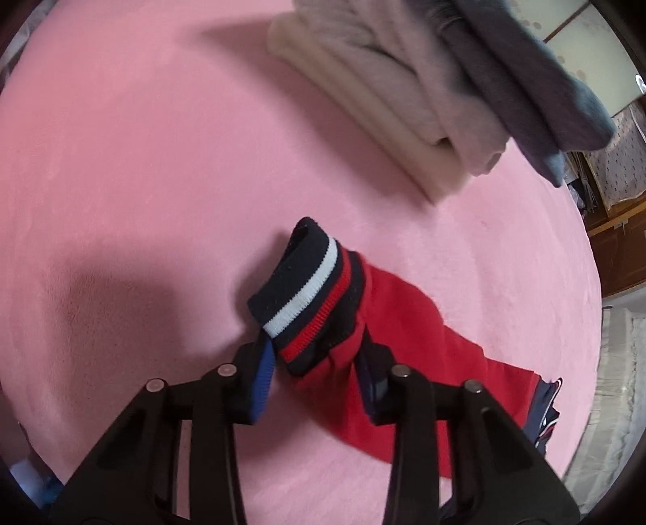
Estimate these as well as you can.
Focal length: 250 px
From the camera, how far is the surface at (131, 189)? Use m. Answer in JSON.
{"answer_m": 0.127}
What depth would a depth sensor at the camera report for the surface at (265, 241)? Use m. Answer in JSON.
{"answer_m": 0.149}
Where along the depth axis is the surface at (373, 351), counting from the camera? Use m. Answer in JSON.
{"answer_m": 0.098}
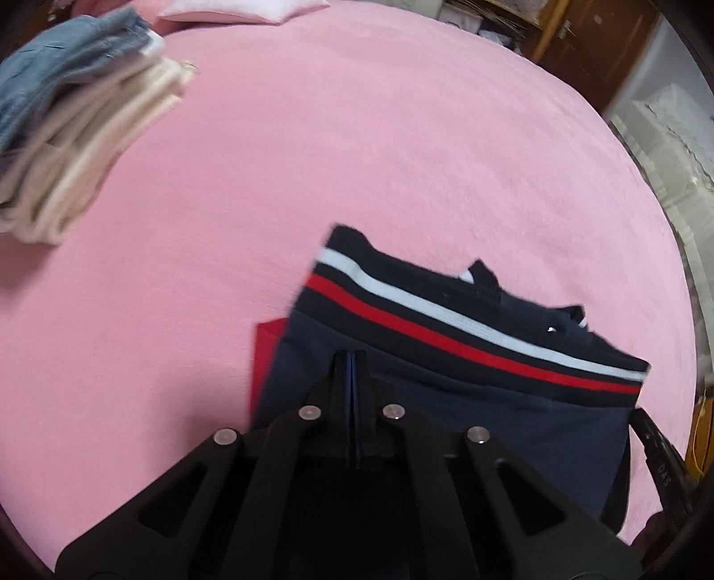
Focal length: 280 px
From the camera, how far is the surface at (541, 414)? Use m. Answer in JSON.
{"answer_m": 0.149}
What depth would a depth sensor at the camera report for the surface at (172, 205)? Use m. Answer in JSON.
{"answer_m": 0.177}
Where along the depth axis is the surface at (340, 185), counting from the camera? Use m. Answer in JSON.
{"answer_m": 0.202}
